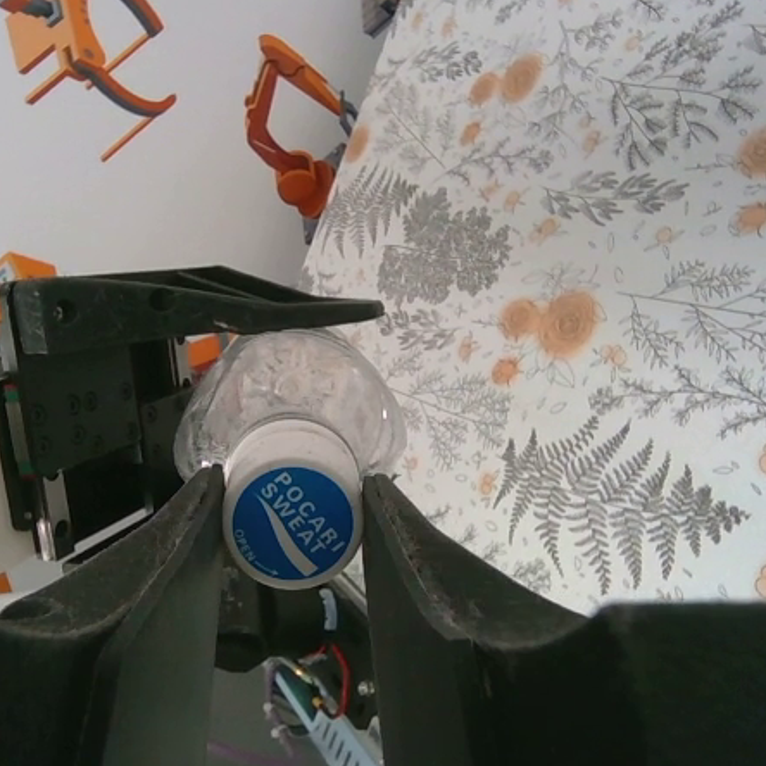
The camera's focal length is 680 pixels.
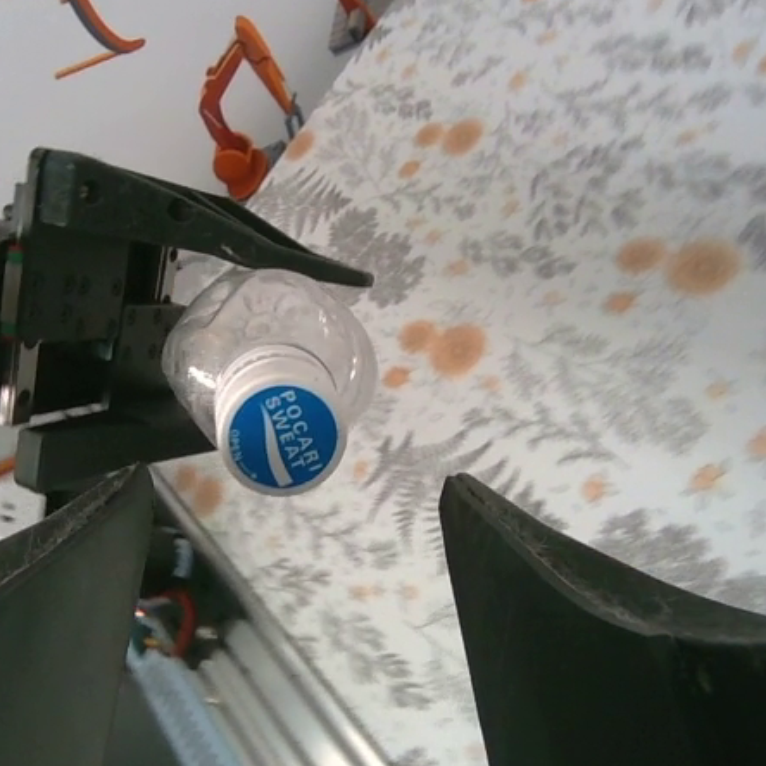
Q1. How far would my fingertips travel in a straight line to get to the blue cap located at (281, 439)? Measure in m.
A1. 0.010 metres.

